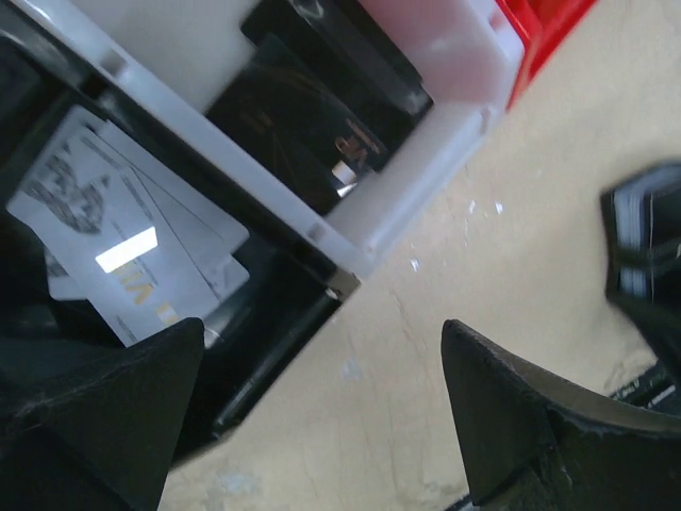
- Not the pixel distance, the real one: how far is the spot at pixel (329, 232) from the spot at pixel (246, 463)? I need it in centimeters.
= 19.9
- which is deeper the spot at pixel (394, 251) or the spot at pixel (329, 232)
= spot at pixel (394, 251)
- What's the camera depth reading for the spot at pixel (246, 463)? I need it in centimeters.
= 28.2
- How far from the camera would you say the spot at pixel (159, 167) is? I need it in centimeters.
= 20.5
